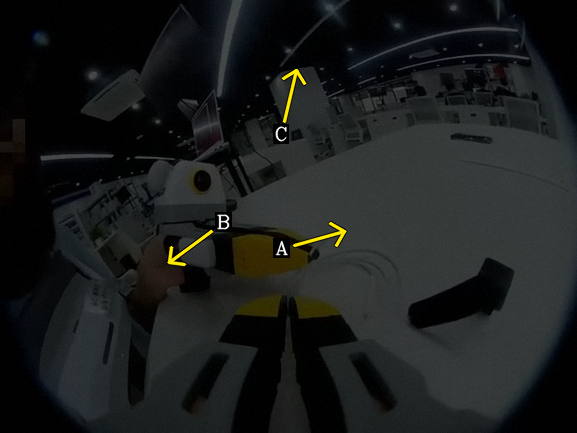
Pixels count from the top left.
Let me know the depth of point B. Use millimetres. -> 184 mm
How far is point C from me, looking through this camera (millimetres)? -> 3917 mm
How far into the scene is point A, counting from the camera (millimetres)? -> 222 mm
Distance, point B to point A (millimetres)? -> 212 mm
